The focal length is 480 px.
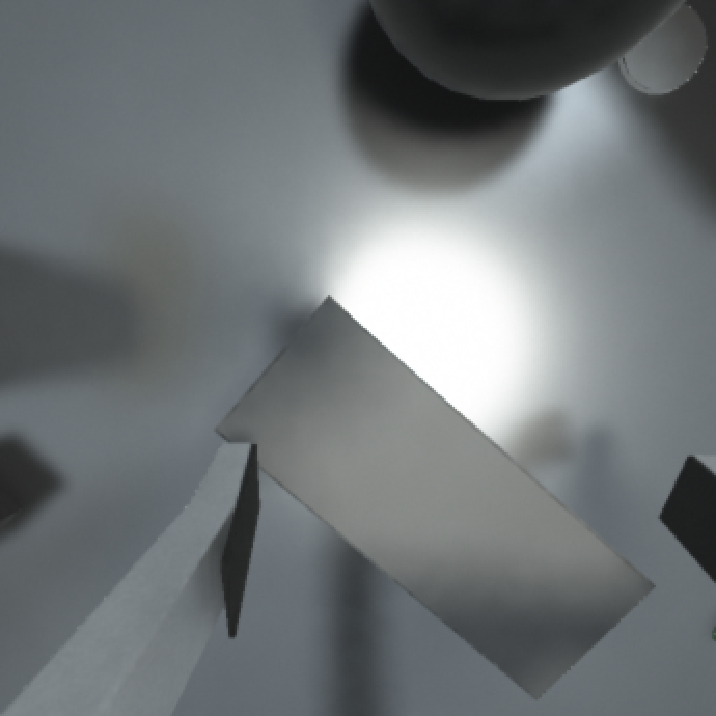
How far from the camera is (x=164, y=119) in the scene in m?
0.12

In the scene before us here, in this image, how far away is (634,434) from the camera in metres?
0.13

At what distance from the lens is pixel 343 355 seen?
10.5 centimetres

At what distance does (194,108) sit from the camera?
0.404ft

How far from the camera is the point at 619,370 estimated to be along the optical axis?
0.13 meters

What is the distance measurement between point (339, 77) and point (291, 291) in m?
0.05

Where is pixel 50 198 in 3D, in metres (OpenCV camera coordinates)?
(-0.080, -0.041, 0.121)

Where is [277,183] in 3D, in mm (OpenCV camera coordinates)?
(-21, -44, 125)

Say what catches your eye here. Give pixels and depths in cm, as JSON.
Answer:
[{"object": "coin", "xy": [667, 54], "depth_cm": 12.8}, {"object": "block", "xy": [432, 501], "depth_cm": 10.8}]

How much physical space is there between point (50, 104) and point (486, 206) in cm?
11.3

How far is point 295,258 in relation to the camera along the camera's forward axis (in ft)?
0.41

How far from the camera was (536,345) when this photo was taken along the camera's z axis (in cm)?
13.1

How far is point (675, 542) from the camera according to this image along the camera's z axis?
0.447 feet
